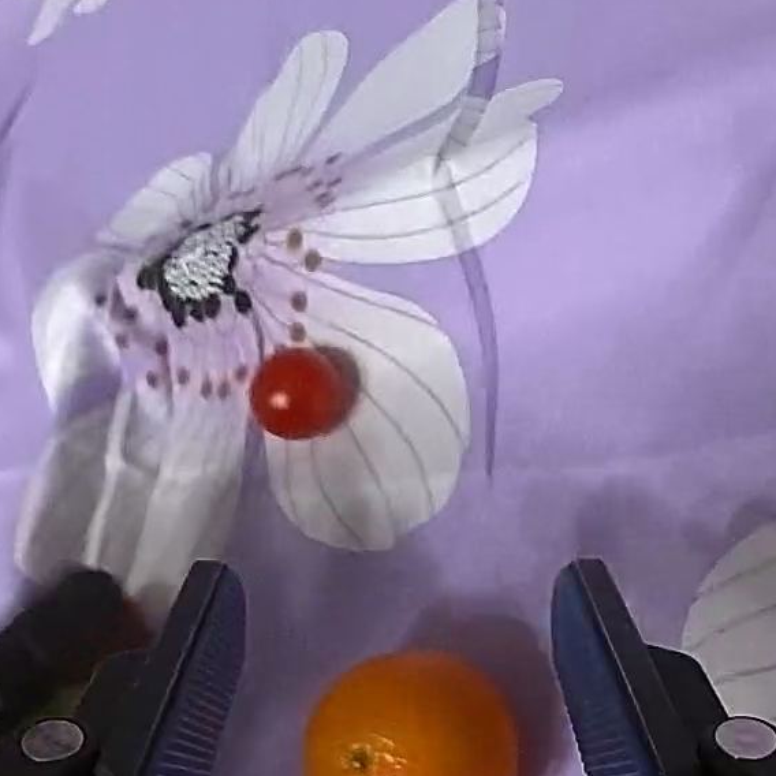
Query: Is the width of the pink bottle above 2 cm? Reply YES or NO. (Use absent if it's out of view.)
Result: absent
Query: Where in the image do you see a cherry tomato, and how far from the camera (in centimeters)? (Use absent if it's out of view.)
Result: x=299, y=394, 23 cm
